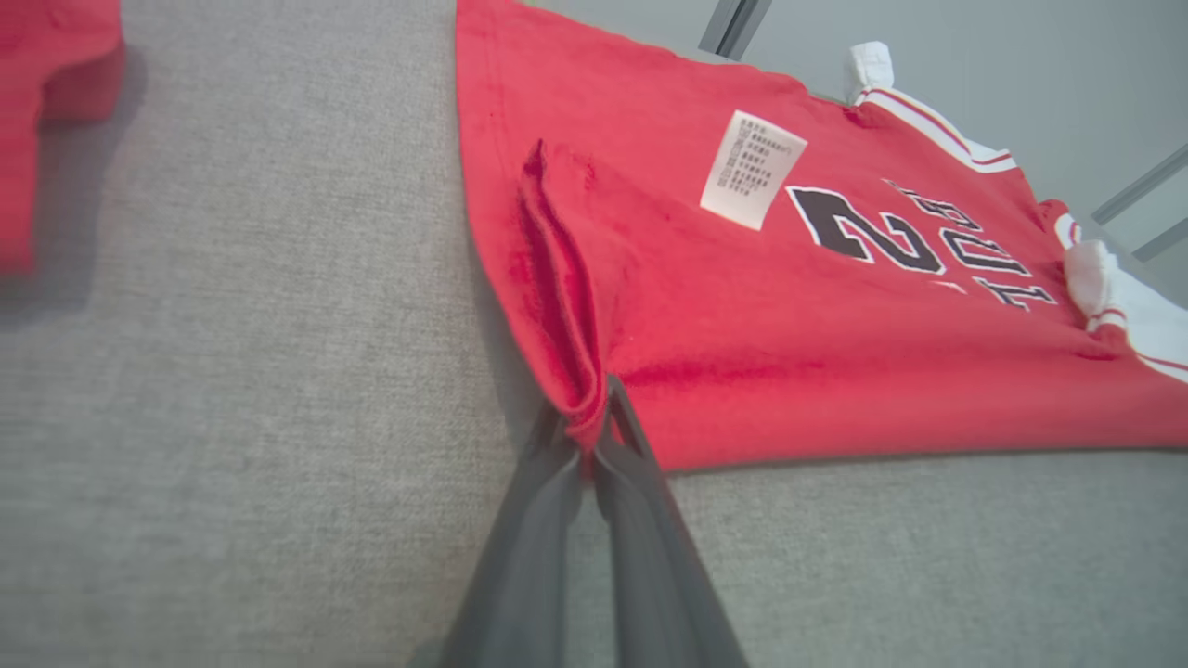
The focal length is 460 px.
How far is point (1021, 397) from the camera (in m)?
0.159
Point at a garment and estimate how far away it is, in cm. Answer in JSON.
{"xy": [864, 327], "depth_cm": 14.7}
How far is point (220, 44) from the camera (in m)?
0.146
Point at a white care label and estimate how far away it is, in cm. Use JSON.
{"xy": [761, 149], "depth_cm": 14.0}
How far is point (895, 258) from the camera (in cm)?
18.8
